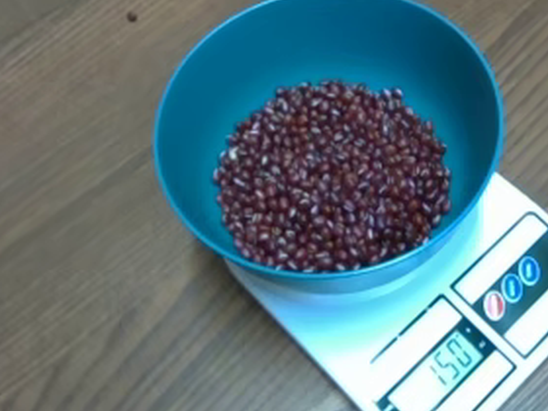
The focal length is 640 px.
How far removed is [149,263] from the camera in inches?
15.85

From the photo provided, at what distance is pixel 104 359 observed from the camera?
1.237 feet

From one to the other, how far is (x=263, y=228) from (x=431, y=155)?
10.2 centimetres

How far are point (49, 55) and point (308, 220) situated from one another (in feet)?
0.911

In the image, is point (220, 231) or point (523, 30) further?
point (523, 30)

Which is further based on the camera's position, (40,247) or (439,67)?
(40,247)

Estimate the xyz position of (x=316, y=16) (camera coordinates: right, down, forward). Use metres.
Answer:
(0.024, -0.102, 0.354)

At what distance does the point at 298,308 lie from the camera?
0.343 meters

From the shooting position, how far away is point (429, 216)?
32.9 centimetres

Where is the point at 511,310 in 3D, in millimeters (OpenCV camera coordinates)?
(128, 56, 325)

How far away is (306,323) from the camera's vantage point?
1.113ft

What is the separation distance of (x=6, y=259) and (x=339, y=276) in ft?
0.820

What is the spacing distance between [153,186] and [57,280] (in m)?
0.082

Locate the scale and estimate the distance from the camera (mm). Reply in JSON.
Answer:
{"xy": [527, 318], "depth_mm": 322}

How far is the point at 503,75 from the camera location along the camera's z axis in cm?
42.2

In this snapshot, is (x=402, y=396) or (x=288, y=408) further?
(x=288, y=408)

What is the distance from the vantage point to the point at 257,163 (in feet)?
1.164

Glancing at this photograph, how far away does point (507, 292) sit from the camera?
329 millimetres
